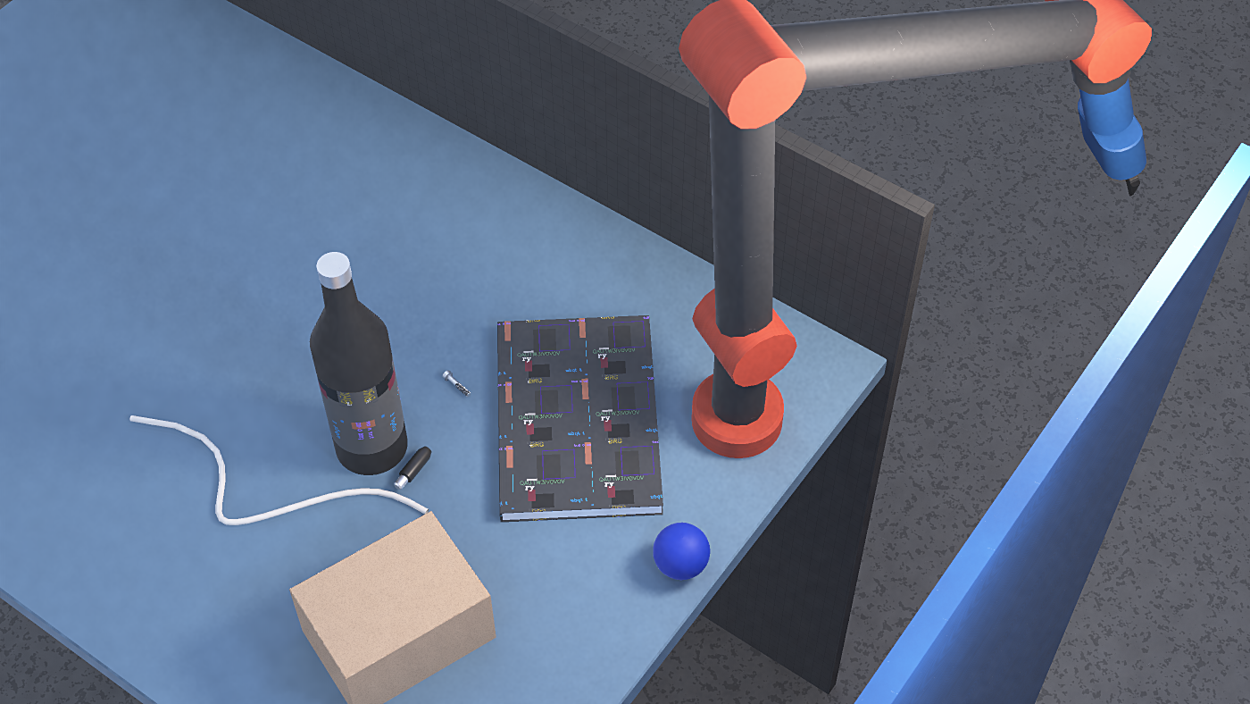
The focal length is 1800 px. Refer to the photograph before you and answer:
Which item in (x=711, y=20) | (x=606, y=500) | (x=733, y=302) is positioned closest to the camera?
(x=711, y=20)

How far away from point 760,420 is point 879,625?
91.3 centimetres

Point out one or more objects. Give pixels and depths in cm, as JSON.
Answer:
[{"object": "bolt", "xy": [457, 384], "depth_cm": 192.8}, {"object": "box", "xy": [395, 612], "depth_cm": 168.0}]

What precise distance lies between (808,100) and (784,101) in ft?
6.177

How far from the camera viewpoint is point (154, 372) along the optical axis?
1.948 meters

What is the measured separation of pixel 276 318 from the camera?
6.534 ft

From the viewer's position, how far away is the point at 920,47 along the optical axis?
5.072ft

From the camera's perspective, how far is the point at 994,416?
9.520ft

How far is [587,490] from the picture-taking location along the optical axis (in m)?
1.838

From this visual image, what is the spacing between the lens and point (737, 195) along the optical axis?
1.562 m

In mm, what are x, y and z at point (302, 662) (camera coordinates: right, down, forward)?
(-313, 300, 1745)

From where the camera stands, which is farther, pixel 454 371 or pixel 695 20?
pixel 454 371

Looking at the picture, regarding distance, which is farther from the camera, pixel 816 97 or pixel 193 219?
pixel 816 97

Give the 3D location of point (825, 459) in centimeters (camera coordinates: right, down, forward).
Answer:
(24.2, 13.0, 217.5)

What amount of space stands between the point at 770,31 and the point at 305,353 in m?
0.743

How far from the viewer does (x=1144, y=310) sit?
1378 mm

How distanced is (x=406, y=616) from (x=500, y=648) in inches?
4.71

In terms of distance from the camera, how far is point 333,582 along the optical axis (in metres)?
1.698
